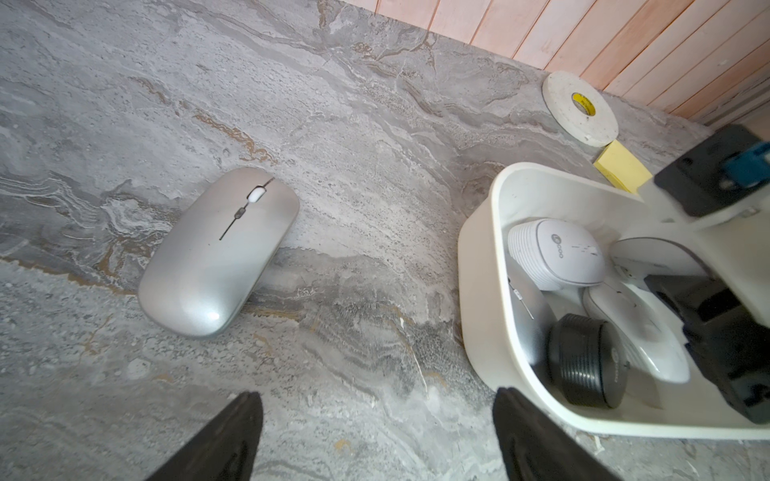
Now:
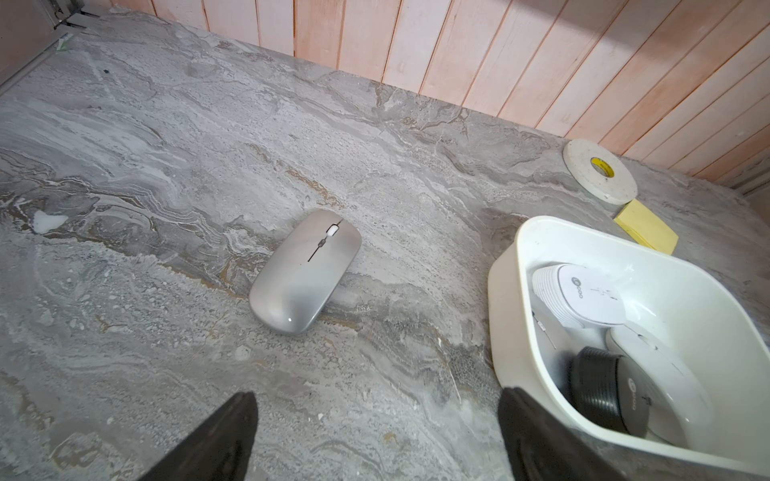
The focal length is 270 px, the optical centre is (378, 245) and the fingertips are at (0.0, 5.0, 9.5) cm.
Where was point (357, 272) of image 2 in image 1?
[296, 246]
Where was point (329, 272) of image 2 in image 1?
[255, 250]
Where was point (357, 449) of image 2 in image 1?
[300, 467]
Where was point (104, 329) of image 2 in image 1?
out of view
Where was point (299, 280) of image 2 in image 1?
[211, 264]
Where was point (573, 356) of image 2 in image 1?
[551, 325]
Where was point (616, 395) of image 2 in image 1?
[599, 368]
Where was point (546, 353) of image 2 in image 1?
[522, 326]
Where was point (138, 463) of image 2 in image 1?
out of view
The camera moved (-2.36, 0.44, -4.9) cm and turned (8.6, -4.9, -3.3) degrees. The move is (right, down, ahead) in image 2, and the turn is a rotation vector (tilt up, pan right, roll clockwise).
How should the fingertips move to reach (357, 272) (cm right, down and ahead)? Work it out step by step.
Match in image 1: (296, 246)
Lens distortion: small
Without the rotation = (296, 246) rotated by (-8.6, 4.9, 3.3) degrees = (319, 282)
Parallax in x = 319 - 357 = -38 px
Pixels from centre = 319 - 378 = -59 px
Depth = (focal length · move right - pixels from centre · move ahead) / parallax = (270 · (-2.36) - (-59) · (-4.9)) / (-38) = (-637.2 - 289.1) / (-38) = -926.3 / (-38) = 24.4 cm
Right of the camera = (x - centre x) · depth / focal length = (357 - 378) · 24.4 / 270 = -1.9 cm
Down from the camera = (y - centre y) · depth / focal length = (272 - 245) · 24.4 / 270 = 2.4 cm
From the fingertips = (right, down, depth) - fingertips = (-1.9, 2.4, 24.4) - (0.0, 5.0, 9.5) = (-1.9, -2.6, 14.9) cm
Between the fingers? no
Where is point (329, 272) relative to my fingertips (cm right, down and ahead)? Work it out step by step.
Match in image 1: (255, 250)
Lens distortion: small
Without the rotation = (255, 250) rotated by (-8.6, 4.9, 3.3) degrees = (279, 284)
Parallax in x = 279 - 329 = -50 px
Pixels from centre = 279 - 378 = -99 px
Depth = (focal length · move right - pixels from centre · move ahead) / parallax = (270 · (-2.36) - (-99) · (-4.9)) / (-50) = (-637.2 - 485.1) / (-50) = -1122.3 / (-50) = 22.4 cm
Right of the camera = (x - centre x) · depth / focal length = (329 - 378) · 22.4 / 270 = -4.1 cm
Down from the camera = (y - centre y) · depth / focal length = (272 - 245) · 22.4 / 270 = 2.2 cm
From the fingertips = (right, down, depth) - fingertips = (-4.1, 2.2, 22.4) - (0.0, 5.0, 9.5) = (-4.1, -2.8, 12.9) cm
Between the fingers? no
